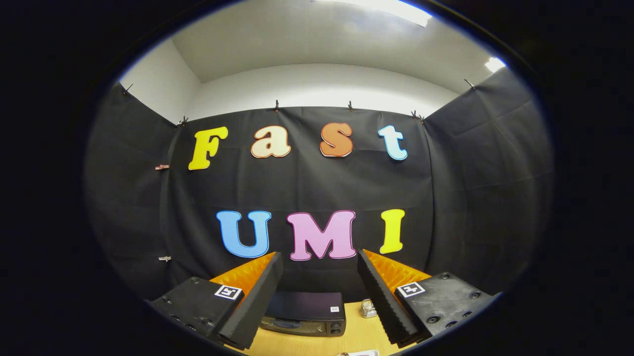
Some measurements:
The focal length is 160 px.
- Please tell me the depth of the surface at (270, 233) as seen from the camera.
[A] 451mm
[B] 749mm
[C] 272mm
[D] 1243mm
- B
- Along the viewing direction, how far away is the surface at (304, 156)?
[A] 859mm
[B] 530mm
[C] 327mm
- A
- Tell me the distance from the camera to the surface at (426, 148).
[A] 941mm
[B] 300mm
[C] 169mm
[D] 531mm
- A
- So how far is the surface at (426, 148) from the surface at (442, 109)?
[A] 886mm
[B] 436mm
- B
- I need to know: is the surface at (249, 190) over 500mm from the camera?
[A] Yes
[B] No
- A
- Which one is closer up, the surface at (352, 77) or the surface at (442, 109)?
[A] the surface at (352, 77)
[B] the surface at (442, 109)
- B
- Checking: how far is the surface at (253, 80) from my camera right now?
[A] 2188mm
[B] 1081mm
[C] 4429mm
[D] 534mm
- B
